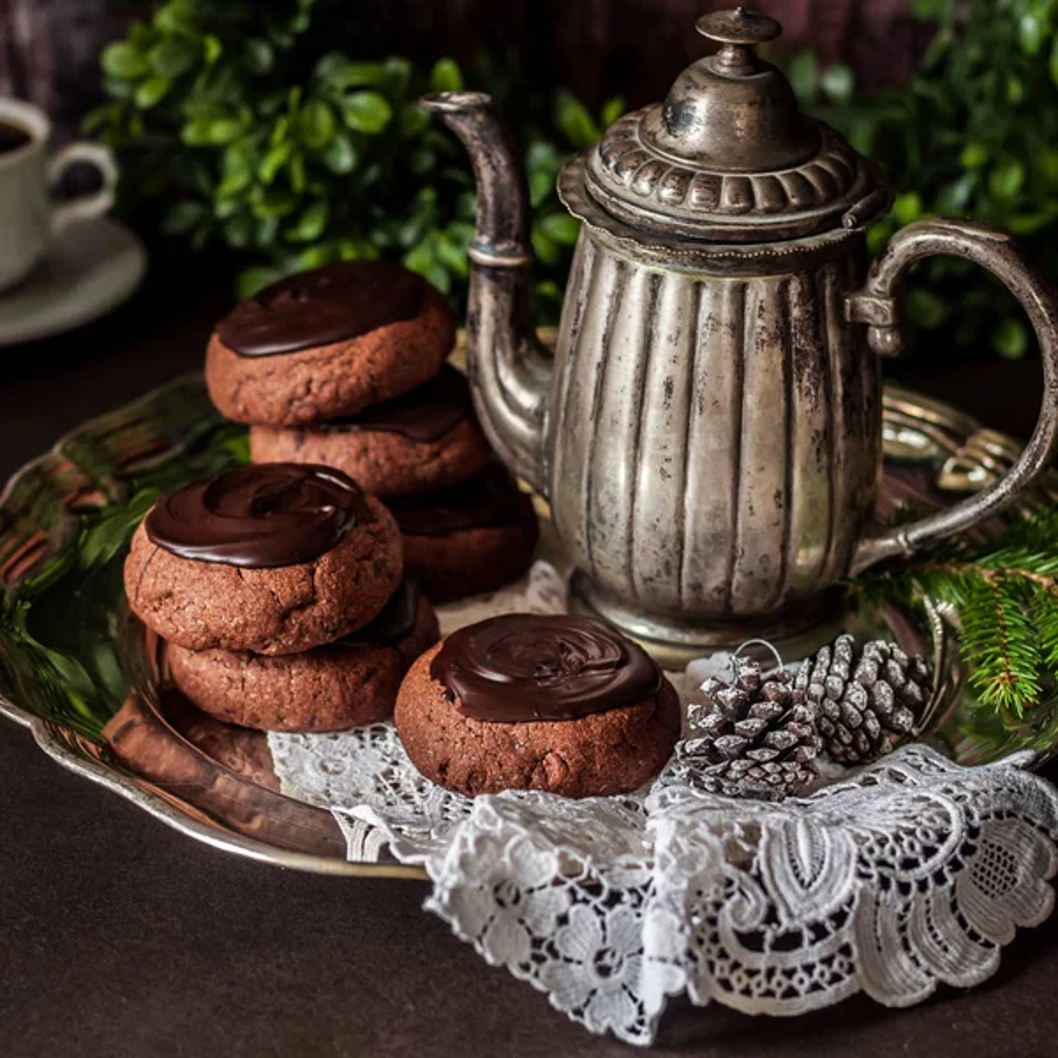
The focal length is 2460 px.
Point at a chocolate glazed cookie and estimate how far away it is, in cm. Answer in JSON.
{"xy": [536, 709], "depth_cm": 56.9}
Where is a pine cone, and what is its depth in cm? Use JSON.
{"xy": [748, 737], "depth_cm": 58.3}
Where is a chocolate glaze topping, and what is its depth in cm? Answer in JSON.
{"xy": [542, 669], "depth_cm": 58.0}
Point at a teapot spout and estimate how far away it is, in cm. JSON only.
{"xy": [501, 290], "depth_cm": 63.8}
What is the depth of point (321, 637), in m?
0.597
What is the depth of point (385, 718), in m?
0.617
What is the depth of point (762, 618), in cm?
64.6
